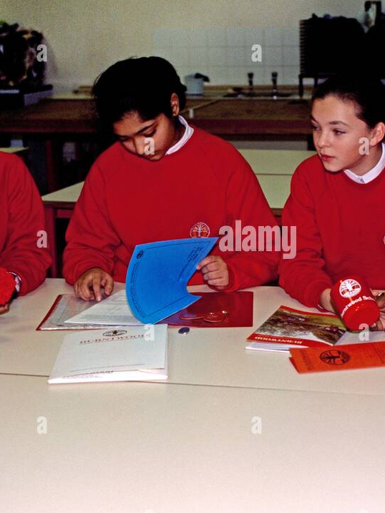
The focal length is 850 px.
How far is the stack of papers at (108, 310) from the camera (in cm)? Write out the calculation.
Opposite edges: (64, 321), (125, 291)
Actual span ≈ 15.7 cm
Apparent span = √((125 - 64)² + (321 - 291)²) = 68 px
Depth = focal length × actual span / apparent span = 850 × 15.7 / 68 = 196.2 cm
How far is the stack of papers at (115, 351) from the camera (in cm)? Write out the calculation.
Opposite edges: (55, 358), (167, 355)
Actual span ≈ 21.9 cm
Apparent span = √((167 - 55)² + (358 - 355)²) = 112 px
Depth = focal length × actual span / apparent span = 850 × 21.9 / 112 = 166.2 cm
